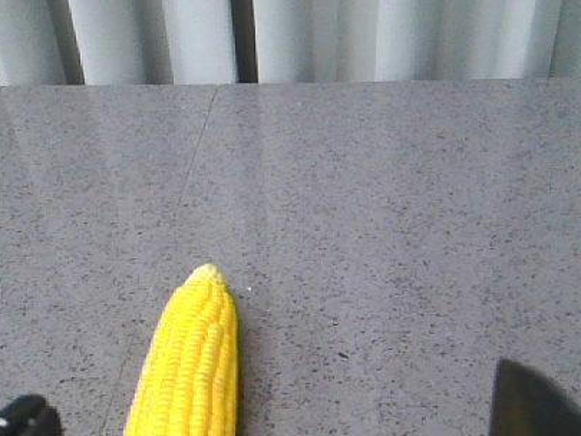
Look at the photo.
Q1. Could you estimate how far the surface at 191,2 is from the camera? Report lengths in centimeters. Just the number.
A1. 66.6

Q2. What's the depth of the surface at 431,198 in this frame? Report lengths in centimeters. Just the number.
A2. 51.8

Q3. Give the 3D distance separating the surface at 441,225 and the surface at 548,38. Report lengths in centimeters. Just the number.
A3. 27.2

